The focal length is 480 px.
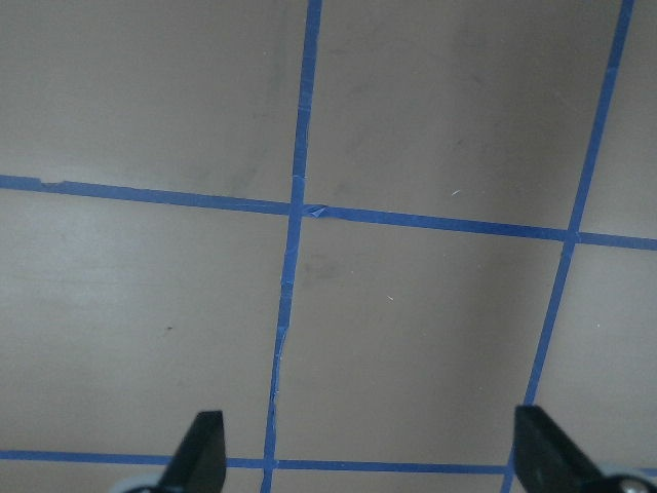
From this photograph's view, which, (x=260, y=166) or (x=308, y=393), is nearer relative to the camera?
(x=260, y=166)

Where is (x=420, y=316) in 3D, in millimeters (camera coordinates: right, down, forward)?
(78, 59, 410)

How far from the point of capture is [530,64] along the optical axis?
1.190ft

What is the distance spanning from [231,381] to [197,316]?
0.215 ft

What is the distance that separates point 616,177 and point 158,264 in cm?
38.0

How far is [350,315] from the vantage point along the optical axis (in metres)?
0.404

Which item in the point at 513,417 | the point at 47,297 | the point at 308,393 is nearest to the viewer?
the point at 47,297

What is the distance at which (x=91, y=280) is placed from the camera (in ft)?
1.224

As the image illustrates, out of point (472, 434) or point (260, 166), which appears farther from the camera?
point (472, 434)

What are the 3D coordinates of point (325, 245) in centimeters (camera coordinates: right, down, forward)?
(-0.3, -0.2, 38.5)

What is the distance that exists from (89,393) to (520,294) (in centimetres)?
37.7

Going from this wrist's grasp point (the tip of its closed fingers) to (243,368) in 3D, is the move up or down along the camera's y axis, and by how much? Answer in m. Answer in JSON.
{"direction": "down", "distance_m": 0.044}

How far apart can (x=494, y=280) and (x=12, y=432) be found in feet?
1.407

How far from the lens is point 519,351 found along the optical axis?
1.409 feet

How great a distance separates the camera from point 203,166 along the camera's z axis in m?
0.359

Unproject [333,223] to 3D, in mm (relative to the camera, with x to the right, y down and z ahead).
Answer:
(3, -20, 380)

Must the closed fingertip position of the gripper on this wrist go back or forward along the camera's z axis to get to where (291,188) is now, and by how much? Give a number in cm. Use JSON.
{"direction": "forward", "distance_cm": 20.9}

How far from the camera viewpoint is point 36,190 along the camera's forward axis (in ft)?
1.151

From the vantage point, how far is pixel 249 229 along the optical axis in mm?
375

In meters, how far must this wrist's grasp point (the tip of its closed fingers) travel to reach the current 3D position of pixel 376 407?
0.284

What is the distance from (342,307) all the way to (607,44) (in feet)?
0.957

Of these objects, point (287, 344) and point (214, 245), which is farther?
point (287, 344)

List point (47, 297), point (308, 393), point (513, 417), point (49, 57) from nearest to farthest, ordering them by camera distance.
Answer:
1. point (49, 57)
2. point (47, 297)
3. point (308, 393)
4. point (513, 417)

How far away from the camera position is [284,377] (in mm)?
413

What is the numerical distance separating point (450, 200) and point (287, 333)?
0.173 metres

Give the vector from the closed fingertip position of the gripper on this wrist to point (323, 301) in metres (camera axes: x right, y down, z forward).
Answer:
(-0.017, -0.013, 0.237)

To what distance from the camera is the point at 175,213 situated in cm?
36.6
